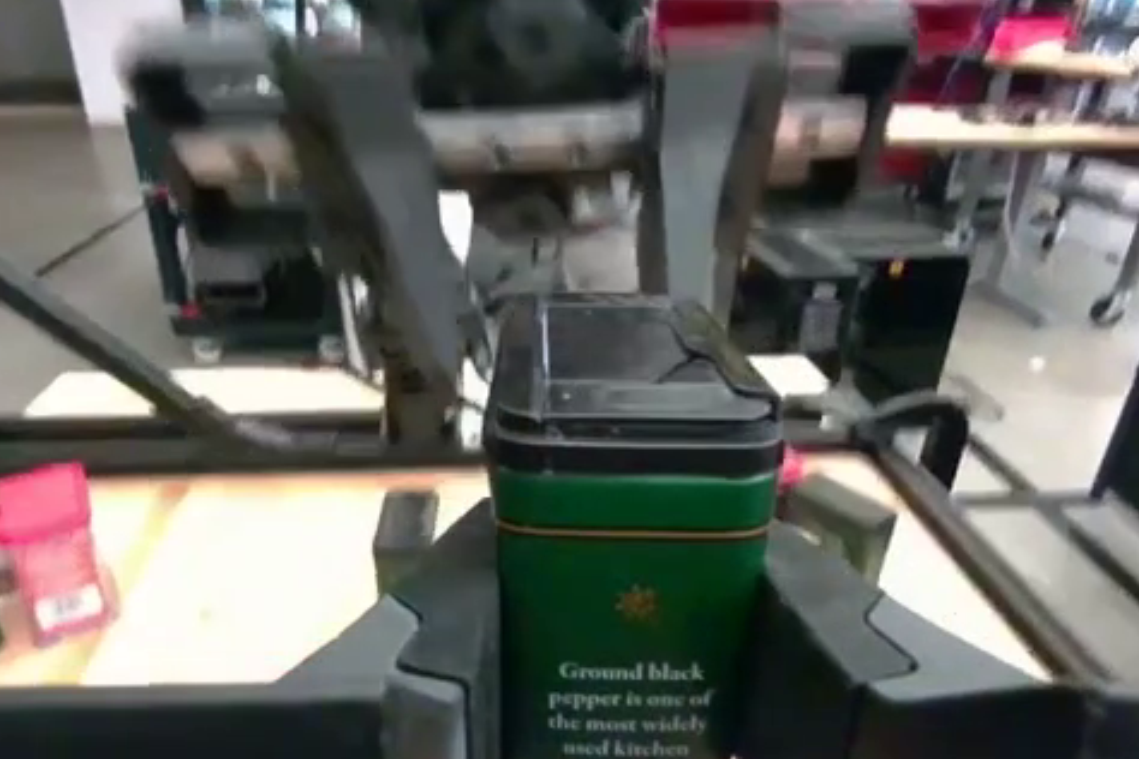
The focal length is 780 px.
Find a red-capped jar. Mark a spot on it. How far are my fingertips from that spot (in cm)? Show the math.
Where the fingertips would meet: at (614, 526), depth ≈ 10.9 cm
Red-capped jar: at (39, 500), depth ≈ 43.2 cm
Ahead = object depth − fingertip depth = 43.2 − 10.9 = 32.3 cm
Right of the fingertips ≈ -29.0 cm
Down from the fingertips ≈ 4.1 cm
Total distance = √(ahead² + right² + down²) = √(32.3² + (-29.0)² + 4.1²) = 43.6 cm
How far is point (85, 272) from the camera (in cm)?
345.0
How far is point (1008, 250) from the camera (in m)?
3.604
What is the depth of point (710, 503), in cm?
7.8
